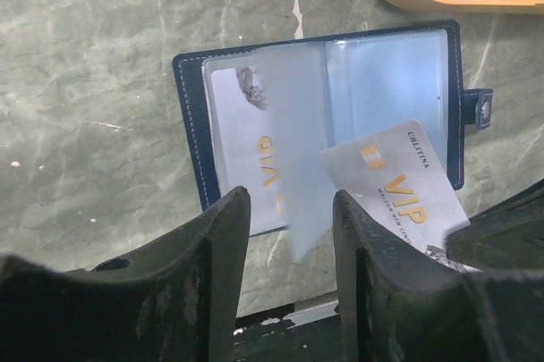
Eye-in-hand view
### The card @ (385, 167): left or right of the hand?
right

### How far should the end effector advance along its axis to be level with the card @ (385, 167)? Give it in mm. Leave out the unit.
23

